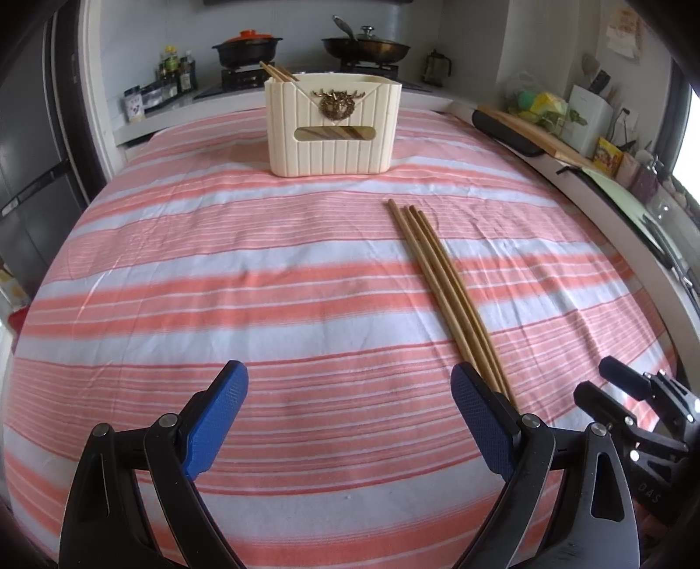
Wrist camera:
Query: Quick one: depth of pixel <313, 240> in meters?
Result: Approximately 0.238 m.
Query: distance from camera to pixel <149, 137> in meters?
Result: I'd estimate 0.523 m.
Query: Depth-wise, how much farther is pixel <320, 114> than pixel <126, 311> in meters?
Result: The gap is 0.087 m.
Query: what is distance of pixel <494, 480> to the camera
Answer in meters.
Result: Its depth is about 0.114 m.
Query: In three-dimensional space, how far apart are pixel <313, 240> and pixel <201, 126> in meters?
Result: Around 0.541 m, point to point.
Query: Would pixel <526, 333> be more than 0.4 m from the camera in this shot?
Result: nope
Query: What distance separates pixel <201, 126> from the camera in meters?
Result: 0.495 m.
